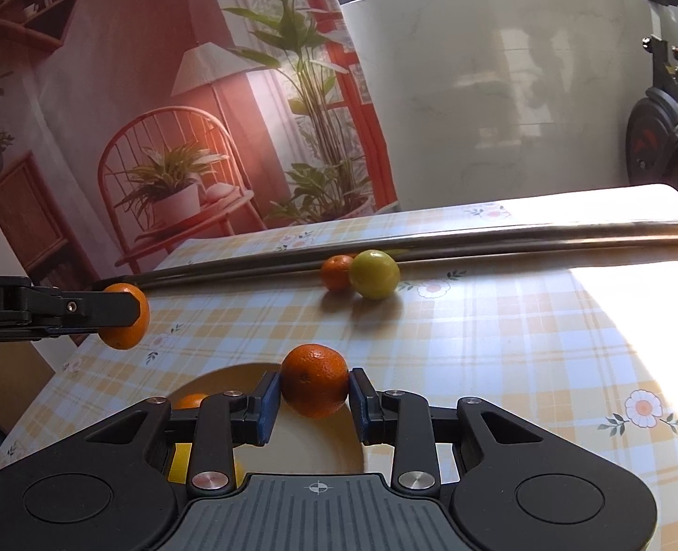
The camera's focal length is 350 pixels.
How far is the point at column 582, row 204 beyond the point at column 518, row 246 as seen from the camera? Answer: 6.3 cm
Tell me the distance from the viewpoint to the point at column 223, row 76. Answer: 85.4 cm
Work out how far the point at column 91, row 39 is from the point at column 582, row 204. Answer: 116.2 cm
Which is nearer to the camera, would you say: the point at column 91, row 39 or the point at column 211, row 444? Answer: the point at column 211, row 444
